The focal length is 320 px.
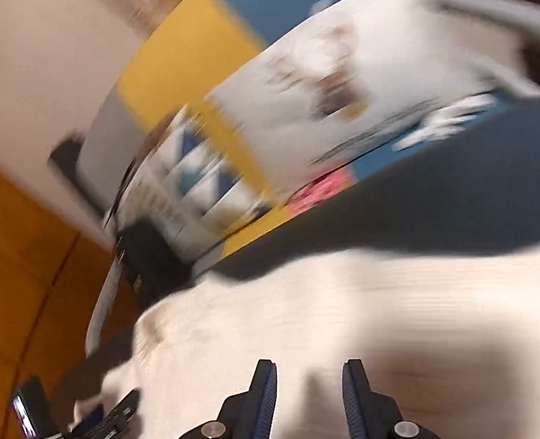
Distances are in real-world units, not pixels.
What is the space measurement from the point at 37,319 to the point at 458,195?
1.462m

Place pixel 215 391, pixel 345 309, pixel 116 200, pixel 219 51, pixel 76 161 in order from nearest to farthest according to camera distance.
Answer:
pixel 345 309 < pixel 215 391 < pixel 219 51 < pixel 116 200 < pixel 76 161

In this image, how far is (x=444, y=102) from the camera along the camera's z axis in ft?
1.650

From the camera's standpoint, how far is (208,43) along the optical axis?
0.682 m

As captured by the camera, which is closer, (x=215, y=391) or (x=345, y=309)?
(x=345, y=309)

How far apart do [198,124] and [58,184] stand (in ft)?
3.175

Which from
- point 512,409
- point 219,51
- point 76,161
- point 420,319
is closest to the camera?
point 512,409

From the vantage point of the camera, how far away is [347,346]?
14.9cm

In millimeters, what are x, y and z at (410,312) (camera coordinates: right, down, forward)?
(67, 43, 138)

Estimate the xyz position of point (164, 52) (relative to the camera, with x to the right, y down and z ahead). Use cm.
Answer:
(-27.9, -44.2, 72.1)

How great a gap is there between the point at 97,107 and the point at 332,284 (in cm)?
120.5

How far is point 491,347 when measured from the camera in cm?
10.0

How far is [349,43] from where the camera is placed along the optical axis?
51.6 centimetres

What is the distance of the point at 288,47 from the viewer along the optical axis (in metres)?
0.573

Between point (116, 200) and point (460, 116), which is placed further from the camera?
point (116, 200)

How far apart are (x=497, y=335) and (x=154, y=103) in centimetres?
87.2

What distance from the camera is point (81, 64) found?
92.9 centimetres

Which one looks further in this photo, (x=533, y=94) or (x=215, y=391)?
(x=533, y=94)

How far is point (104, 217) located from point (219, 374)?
40.69 inches

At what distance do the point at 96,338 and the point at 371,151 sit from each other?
84.8 centimetres

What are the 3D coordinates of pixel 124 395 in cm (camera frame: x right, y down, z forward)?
(-16.9, 18.3, 29.0)

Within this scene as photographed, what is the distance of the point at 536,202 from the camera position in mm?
127

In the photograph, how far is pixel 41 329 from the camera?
40.76 inches
